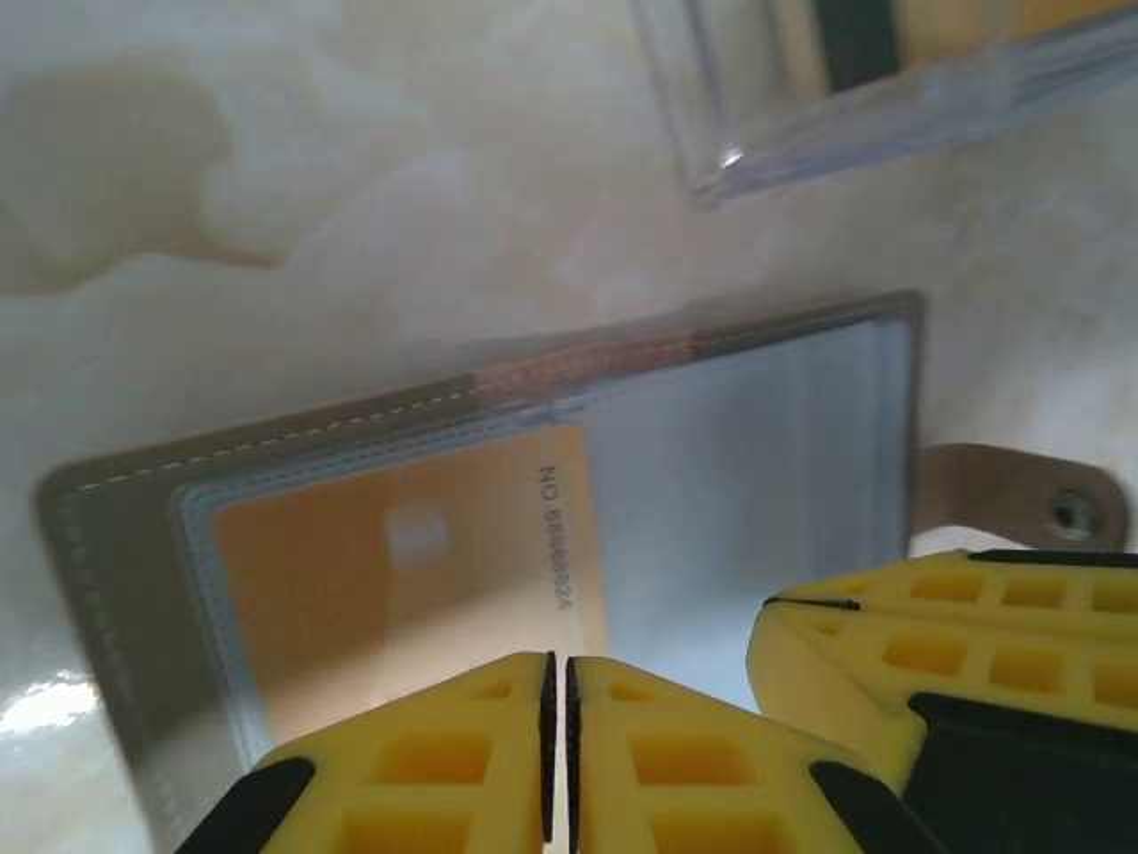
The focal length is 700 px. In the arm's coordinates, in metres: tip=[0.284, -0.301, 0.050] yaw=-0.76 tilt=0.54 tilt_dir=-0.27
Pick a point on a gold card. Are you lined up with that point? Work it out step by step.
Gold card: pixel (381, 582)
Going straight down, the gripper lands at: (472, 592)
Gap right in the picture ~ -0.015 m
Gap up in the picture ~ 0.005 m
Picture right, in the arm's axes = (cos(yaw), sin(yaw)) = (cos(-0.76), sin(-0.76)) = (0.725, -0.689)
Picture up, in the arm's axes = (-sin(yaw), cos(yaw)) = (0.689, 0.725)
Move = gap right * picture right + gap up * picture up = -0.015 * (0.725, -0.689) + 0.005 * (0.689, 0.725) = (-0.007, 0.014) m
Goal = tip + move = (0.284, -0.301) + (-0.007, 0.014) = (0.277, -0.287) m
Length of the move = sqrt((-0.007)**2 + 0.014**2) = 0.016 m
Lined up (within 0.02 m)? 0.016 < 0.02, so yes
